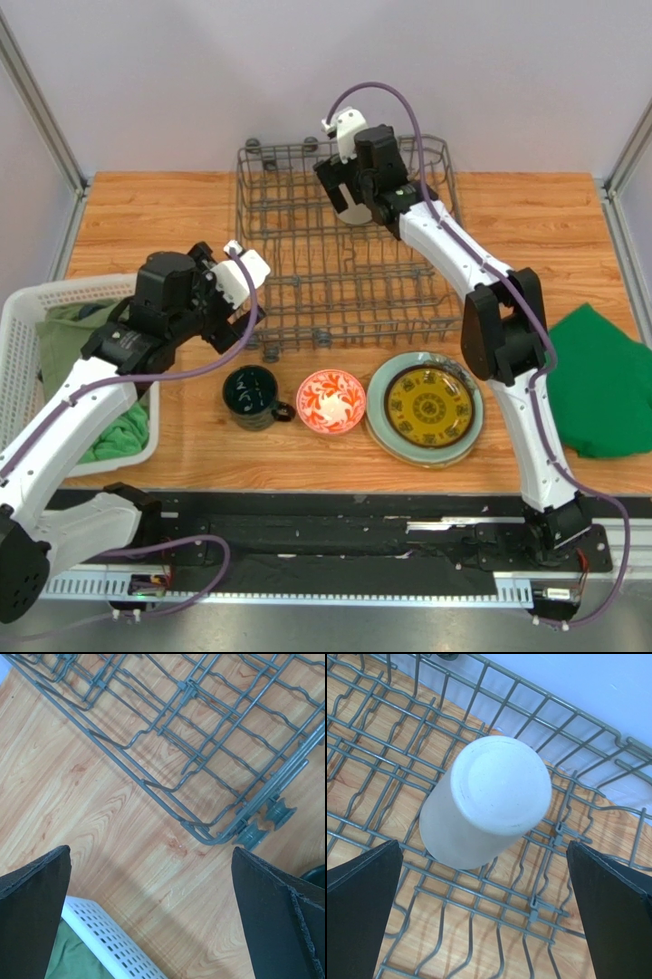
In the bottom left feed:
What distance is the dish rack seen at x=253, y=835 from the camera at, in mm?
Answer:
228 millimeters, roughly.
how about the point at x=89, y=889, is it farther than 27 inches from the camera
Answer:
no
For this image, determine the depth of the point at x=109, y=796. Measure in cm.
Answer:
Around 38.7 centimeters.
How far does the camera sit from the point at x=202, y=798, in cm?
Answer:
Close to 33.6 centimeters.
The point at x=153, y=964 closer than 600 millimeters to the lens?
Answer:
yes
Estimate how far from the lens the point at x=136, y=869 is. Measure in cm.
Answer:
That's 36.4 centimeters.
